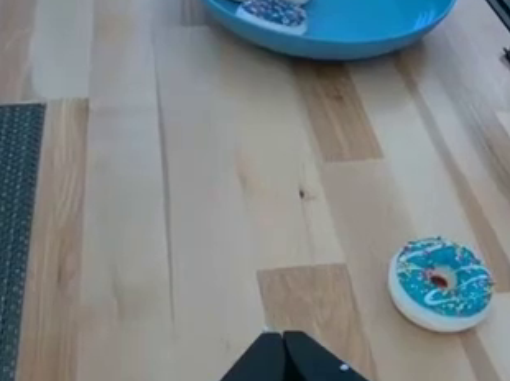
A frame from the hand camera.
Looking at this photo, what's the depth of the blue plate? Around 16.4 inches.
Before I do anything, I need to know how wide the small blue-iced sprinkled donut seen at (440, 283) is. Around 1.9 inches.
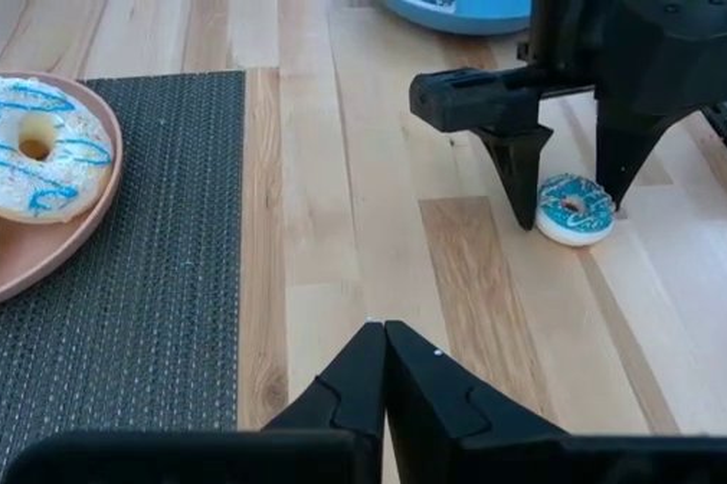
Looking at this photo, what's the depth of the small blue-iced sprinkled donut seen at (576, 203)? Around 11.1 inches.
